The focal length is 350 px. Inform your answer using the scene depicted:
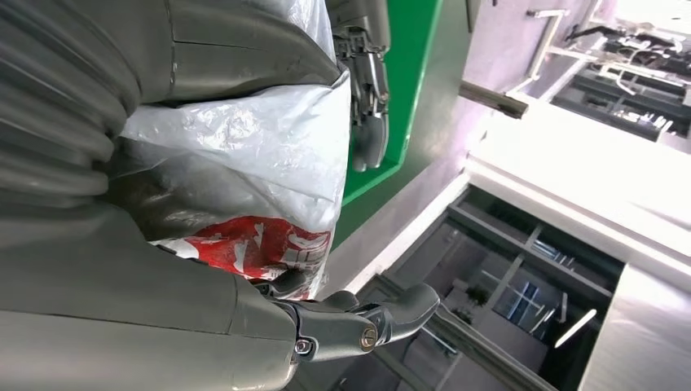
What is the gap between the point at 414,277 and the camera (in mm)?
2949
